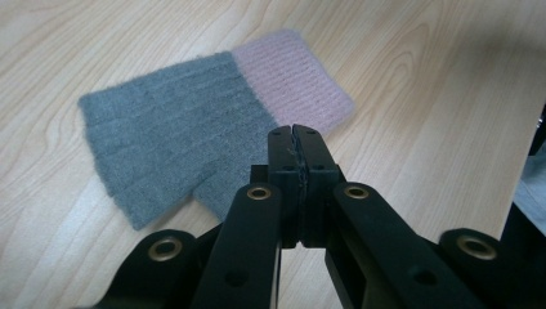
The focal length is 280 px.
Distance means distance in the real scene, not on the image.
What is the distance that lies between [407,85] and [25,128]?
26.3 cm

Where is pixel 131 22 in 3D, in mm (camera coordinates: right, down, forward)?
(-101, -95, 199)

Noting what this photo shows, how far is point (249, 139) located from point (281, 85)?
0.047 meters

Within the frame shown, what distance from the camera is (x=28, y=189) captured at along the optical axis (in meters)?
0.158

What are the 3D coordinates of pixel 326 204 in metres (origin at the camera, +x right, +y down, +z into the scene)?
(0.015, 0.014, 0.079)

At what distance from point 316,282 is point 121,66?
188 millimetres

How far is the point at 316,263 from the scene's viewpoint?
0.554 ft

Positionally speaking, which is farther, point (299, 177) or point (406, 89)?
point (406, 89)

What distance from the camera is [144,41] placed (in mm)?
196

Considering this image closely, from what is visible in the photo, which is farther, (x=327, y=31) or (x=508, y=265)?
(x=327, y=31)

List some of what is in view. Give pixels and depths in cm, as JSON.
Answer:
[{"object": "glove", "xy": [187, 129], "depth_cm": 17.3}]

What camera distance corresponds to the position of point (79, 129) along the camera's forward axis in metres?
0.172

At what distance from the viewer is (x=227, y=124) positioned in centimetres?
17.7

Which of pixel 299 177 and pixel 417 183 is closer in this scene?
pixel 299 177

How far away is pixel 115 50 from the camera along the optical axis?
0.626 ft

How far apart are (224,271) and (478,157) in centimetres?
22.7

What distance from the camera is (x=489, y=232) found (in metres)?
0.192

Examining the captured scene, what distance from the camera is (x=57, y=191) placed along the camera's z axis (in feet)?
0.524
